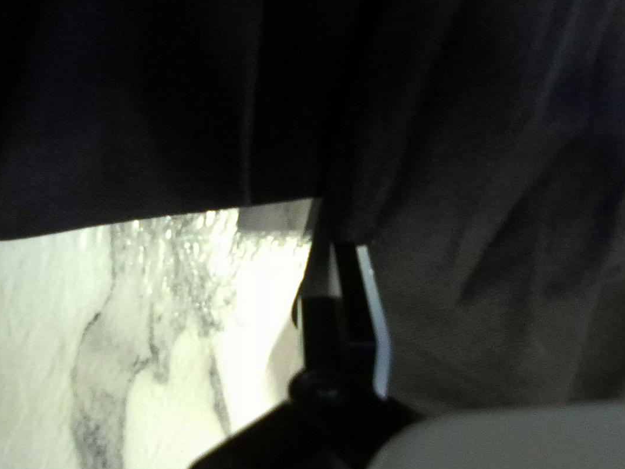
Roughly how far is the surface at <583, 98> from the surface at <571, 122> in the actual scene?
0.007 m

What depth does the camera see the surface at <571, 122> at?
0.180 m

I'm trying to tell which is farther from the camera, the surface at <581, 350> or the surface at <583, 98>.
the surface at <581, 350>

